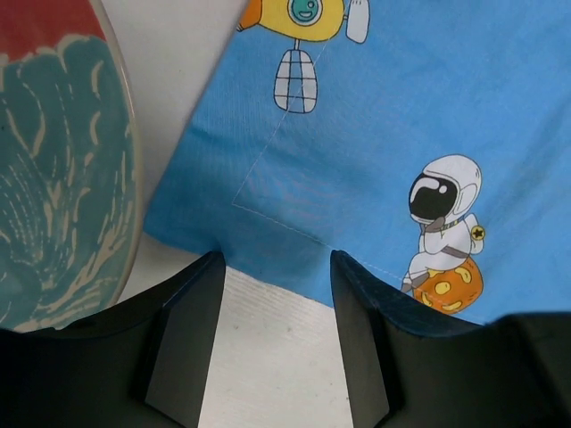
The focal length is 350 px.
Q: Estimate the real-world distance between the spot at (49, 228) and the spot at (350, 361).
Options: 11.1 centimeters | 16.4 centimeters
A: 11.1 centimeters
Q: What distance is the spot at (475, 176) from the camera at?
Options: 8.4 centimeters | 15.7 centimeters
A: 15.7 centimeters
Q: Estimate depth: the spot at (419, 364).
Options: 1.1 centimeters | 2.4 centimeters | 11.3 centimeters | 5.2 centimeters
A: 5.2 centimeters
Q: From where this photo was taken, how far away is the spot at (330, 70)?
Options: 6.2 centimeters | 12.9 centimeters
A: 12.9 centimeters
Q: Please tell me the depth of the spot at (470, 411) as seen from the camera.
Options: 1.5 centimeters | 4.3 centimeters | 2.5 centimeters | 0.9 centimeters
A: 4.3 centimeters
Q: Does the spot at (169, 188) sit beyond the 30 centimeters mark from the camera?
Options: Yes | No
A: No
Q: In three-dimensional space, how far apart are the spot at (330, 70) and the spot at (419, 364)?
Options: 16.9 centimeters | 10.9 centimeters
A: 10.9 centimeters
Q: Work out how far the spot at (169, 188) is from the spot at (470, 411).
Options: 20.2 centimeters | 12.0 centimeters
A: 12.0 centimeters
